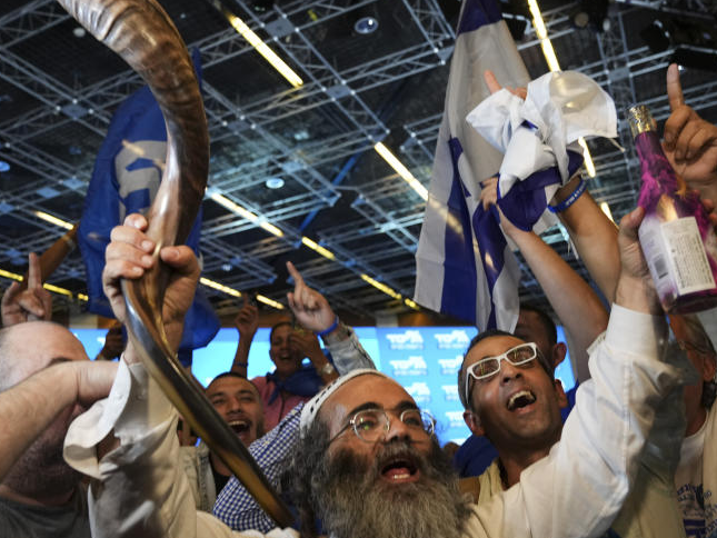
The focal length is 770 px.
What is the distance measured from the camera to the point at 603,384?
55.9 inches

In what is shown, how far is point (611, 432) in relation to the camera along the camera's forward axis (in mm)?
1421

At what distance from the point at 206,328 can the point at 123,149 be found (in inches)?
31.4

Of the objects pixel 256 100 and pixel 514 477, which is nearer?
pixel 514 477

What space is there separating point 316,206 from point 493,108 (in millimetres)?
10026

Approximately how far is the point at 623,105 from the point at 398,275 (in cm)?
659

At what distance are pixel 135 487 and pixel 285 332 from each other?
2.91 metres

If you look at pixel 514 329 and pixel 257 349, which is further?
pixel 257 349

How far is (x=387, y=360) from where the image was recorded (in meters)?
13.7

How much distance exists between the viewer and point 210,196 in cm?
1095

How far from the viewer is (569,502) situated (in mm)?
1495

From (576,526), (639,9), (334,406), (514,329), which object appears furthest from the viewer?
(639,9)

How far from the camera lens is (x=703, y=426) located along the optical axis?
1.81m

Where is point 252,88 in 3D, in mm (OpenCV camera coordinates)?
(-1225, -2091, 8870)

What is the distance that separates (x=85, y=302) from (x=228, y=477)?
43.7ft

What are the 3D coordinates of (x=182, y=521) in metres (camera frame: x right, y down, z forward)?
(-0.29, 0.41, 1.26)

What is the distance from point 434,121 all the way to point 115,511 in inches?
350

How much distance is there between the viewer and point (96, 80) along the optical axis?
8.38 m

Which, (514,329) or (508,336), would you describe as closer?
(508,336)

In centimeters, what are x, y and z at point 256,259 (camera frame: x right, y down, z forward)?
(-183, -17, 1368)

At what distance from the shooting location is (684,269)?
1.13 meters

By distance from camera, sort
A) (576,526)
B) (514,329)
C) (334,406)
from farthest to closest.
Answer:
1. (514,329)
2. (334,406)
3. (576,526)

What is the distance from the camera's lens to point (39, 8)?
7.30m
